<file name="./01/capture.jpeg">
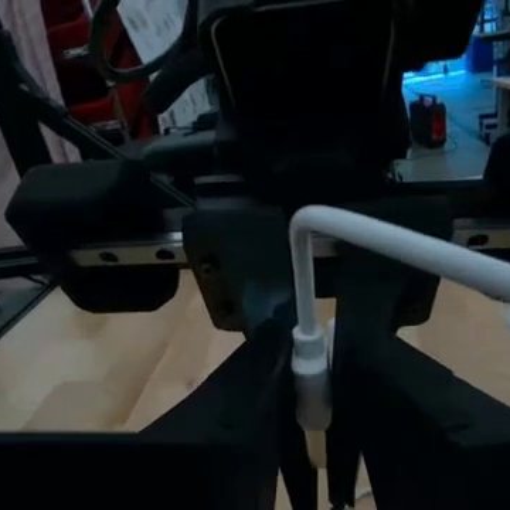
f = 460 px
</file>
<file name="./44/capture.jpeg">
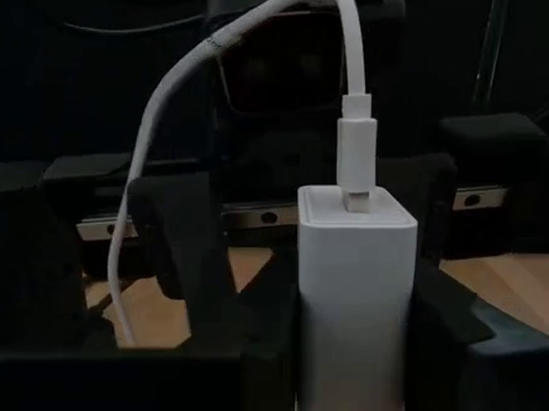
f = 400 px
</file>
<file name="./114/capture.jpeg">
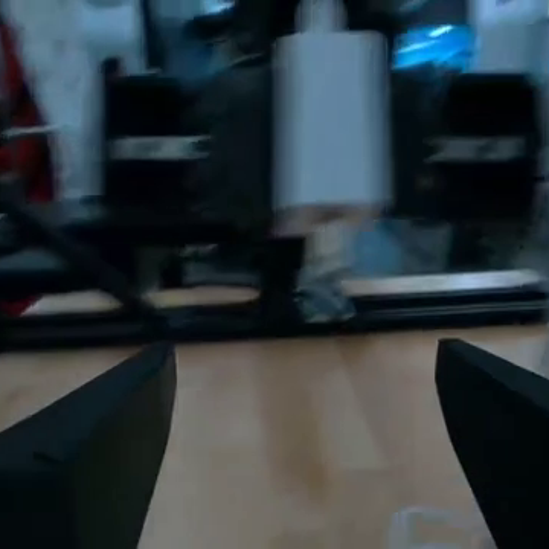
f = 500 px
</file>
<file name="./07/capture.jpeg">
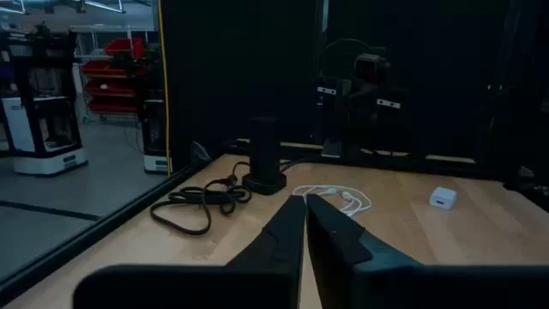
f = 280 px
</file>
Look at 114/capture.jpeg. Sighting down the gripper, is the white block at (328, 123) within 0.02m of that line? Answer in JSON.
{"answer": false}
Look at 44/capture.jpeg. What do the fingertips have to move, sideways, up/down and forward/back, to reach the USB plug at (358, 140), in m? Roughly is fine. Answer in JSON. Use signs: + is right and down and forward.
{"right_m": 0.00, "down_m": -0.04, "forward_m": -0.02}
